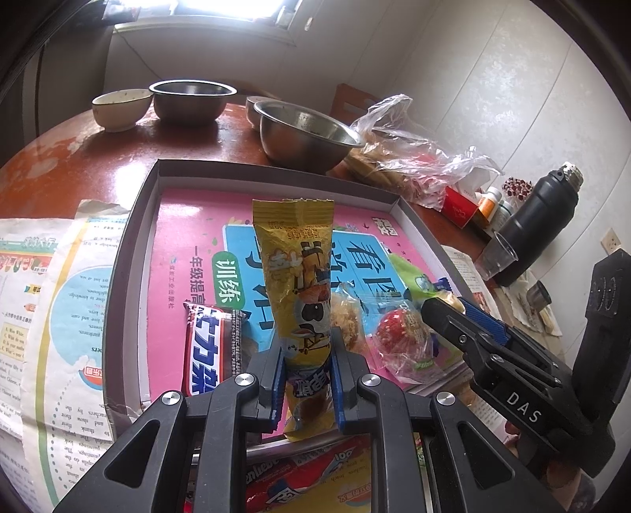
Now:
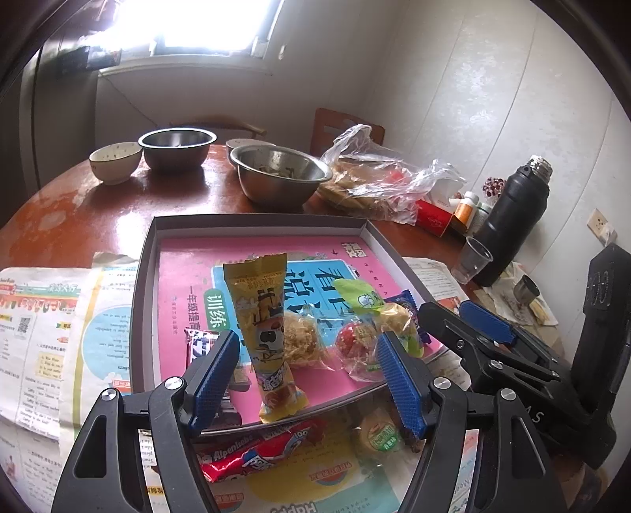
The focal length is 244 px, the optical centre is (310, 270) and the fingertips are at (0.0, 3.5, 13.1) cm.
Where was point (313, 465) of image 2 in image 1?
[343, 485]
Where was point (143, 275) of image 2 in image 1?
[135, 227]
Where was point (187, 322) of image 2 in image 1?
[188, 293]
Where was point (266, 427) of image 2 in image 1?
[300, 448]
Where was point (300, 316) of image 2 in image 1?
[339, 296]
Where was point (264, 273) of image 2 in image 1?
[307, 223]
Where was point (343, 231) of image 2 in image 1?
[373, 204]
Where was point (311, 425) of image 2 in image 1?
[357, 444]
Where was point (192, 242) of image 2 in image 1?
[201, 194]
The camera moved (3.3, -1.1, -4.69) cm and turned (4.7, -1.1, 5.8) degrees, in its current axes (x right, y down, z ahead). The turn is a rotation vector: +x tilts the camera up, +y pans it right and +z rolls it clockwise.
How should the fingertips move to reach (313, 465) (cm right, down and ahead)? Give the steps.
In image 1: (343, 485)
Lens distortion: too large to triangulate
Depth by eye ≈ 13.9 cm
Right of the camera ≈ 0.2 cm
Down from the camera ≈ 14.6 cm
Offset = (right, down, depth) - fingertips = (0.2, 14.6, 13.9) - (0.0, 3.5, 13.1) = (0.2, 11.1, 0.8) cm
Between the fingers? no
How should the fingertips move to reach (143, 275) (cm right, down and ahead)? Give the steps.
In image 1: (135, 227)
Lens distortion: too large to triangulate
Depth by eye ≈ 18.4 cm
Right of the camera ≈ -15.2 cm
Down from the camera ≈ 0.4 cm
Offset = (right, down, depth) - fingertips = (-15.2, 0.4, 18.4) - (0.0, 3.5, 13.1) = (-15.2, -3.1, 5.3) cm
Between the fingers? no
